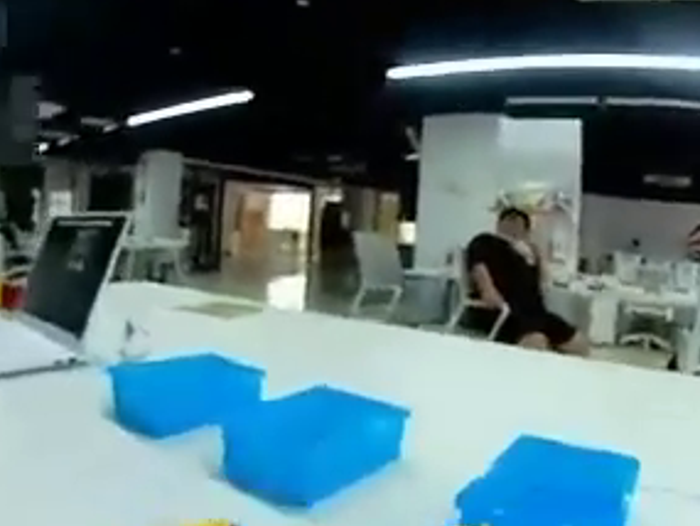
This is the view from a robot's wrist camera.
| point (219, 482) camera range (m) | 0.4 |
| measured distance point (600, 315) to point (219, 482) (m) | 3.9 |
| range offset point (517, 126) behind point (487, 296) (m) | 1.3 |
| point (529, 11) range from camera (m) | 2.8 |
